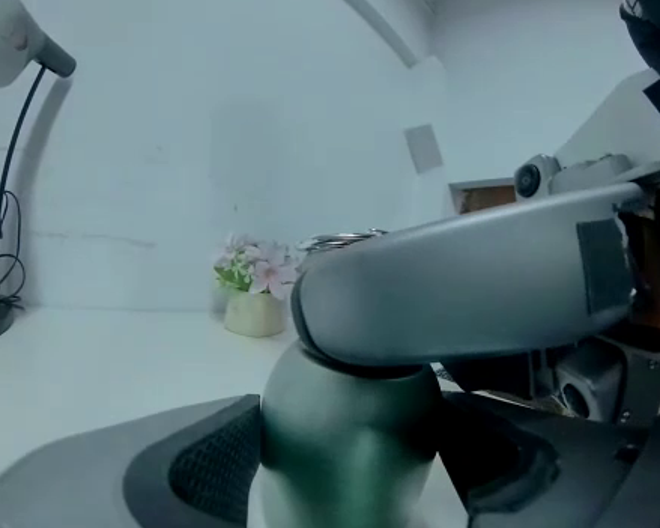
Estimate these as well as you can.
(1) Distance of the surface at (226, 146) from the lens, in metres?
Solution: 0.516 m
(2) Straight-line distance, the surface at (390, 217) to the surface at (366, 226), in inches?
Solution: 6.8 in
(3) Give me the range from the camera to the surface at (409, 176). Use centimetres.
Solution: 107.0 cm
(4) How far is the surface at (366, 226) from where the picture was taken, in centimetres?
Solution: 86.4 cm
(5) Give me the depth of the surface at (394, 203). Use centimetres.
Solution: 99.0 cm
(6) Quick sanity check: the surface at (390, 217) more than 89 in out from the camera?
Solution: no
